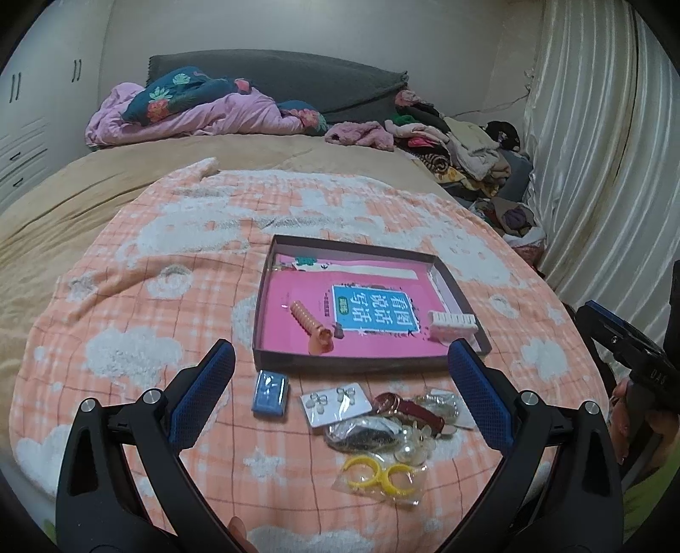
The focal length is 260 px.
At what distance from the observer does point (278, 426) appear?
0.731 ft

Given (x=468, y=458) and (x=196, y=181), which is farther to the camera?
(x=196, y=181)

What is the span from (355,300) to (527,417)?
0.327 meters

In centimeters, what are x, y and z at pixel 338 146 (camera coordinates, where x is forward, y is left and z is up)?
(129.0, 0.6, 66.0)

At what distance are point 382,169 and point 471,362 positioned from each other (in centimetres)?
109.4

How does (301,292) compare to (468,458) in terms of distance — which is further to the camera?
(301,292)

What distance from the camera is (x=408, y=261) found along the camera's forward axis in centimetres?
47.8

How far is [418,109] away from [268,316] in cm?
205.5

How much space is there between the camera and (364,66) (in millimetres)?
1686

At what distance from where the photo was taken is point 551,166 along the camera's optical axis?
4.315ft

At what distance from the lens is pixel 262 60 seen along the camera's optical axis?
147.2 centimetres

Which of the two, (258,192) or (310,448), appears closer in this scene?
(310,448)

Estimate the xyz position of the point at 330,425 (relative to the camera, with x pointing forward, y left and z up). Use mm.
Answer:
(223, 8, -150)

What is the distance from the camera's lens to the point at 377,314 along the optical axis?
1.202ft

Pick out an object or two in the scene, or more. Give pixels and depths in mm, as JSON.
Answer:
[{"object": "shallow box", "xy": [260, 306], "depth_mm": 306}, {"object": "blue case", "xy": [270, 392], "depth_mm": 227}, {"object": "maroon watch strap", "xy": [419, 409], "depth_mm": 240}, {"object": "blanket", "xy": [170, 264], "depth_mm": 337}, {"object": "orange ridged hair clip", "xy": [310, 326], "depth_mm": 311}, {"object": "cream comb", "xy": [451, 326], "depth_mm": 333}]

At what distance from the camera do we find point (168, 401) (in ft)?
0.212

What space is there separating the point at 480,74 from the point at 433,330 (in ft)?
8.848

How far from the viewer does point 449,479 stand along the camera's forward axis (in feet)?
0.646
